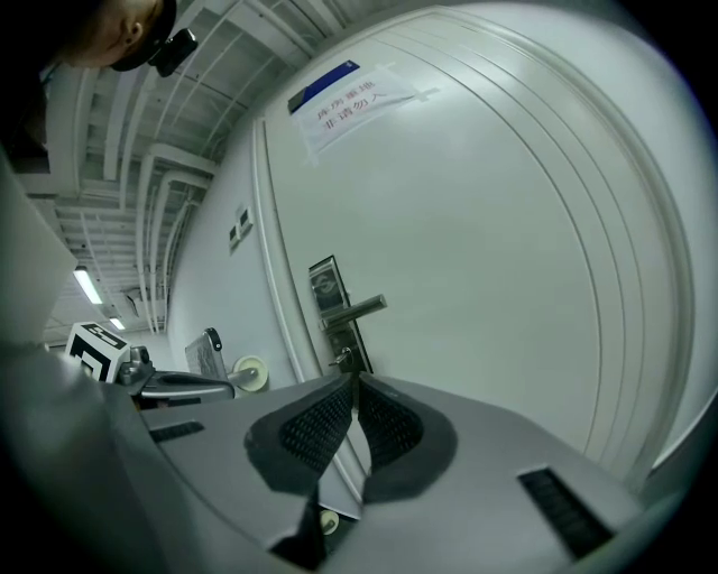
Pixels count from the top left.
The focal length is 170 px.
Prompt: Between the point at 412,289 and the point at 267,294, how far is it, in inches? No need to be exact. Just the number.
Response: 17

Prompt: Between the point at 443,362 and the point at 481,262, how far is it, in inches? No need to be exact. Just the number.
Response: 7

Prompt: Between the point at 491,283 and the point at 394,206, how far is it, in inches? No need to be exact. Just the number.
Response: 8

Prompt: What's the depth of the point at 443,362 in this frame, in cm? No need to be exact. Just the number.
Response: 26

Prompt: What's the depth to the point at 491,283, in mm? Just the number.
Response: 224

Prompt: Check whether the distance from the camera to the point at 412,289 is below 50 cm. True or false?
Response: true

